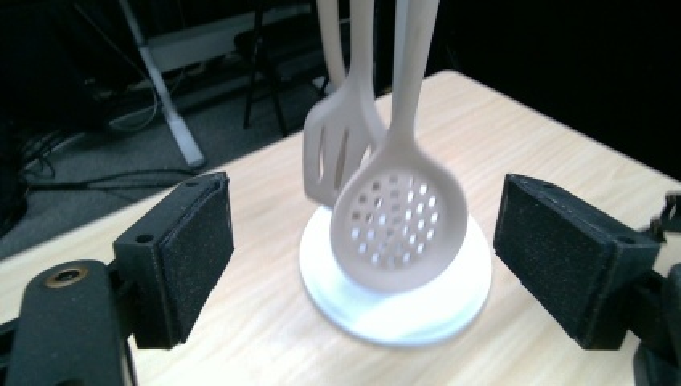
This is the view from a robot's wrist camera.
Going straight from the spoon at <399, 221> to the surface at <429, 198> covers 0.028m.
As the crow flies, the surface at <53, 232> to the surface at <259, 330> is 1.318m.
The surface at <53, 232> sits 1.250m from the camera.
Seen from the camera, the spoon at <399, 221> lies at a depth of 0.264m.
The distance between the lens and the surface at <106, 158> is 1.527m.
As the crow flies, the surface at <257, 211> to the surface at <106, 158> is 1.429m.
Seen from the camera, the surface at <269, 34> lies at a depth of 1.319m.
The estimated depth of the surface at <564, 219> from the camera is 0.079m.
